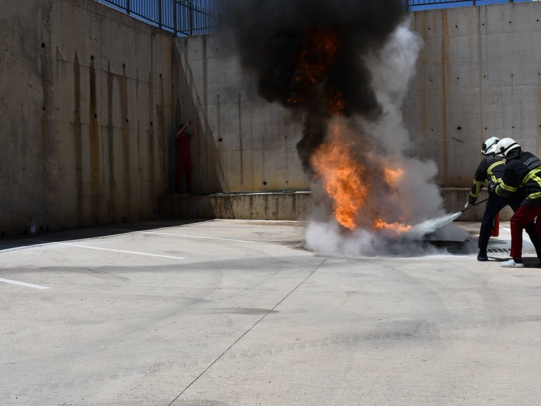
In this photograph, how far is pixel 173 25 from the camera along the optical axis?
17.0 meters

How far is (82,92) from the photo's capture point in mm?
13579

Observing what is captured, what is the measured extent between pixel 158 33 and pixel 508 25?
9.01m

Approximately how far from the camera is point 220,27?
12779 millimetres

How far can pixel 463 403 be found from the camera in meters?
3.01

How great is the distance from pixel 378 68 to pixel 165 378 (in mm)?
9658

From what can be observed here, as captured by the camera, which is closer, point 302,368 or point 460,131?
point 302,368

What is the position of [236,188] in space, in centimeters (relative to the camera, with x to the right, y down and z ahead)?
(-90, -39, 1625)

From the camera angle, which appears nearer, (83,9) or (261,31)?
(261,31)

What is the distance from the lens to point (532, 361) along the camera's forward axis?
11.8 feet

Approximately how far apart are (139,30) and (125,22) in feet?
1.70

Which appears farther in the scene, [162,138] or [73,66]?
[162,138]

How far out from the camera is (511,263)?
24.0ft

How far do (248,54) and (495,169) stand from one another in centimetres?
529

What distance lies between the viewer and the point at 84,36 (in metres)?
13.6

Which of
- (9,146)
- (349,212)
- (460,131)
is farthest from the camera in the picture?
(460,131)

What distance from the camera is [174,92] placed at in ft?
55.1

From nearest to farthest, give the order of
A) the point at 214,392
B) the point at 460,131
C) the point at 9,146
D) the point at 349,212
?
the point at 214,392 < the point at 349,212 < the point at 9,146 < the point at 460,131

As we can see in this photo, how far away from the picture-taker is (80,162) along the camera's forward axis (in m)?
13.5

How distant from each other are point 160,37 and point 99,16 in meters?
2.41

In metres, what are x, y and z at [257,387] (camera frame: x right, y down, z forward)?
(-0.07, 1.04, 3.37)

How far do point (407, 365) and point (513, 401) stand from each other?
2.49ft

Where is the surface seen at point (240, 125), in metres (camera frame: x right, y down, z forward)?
(-0.81, -2.07, 16.09)
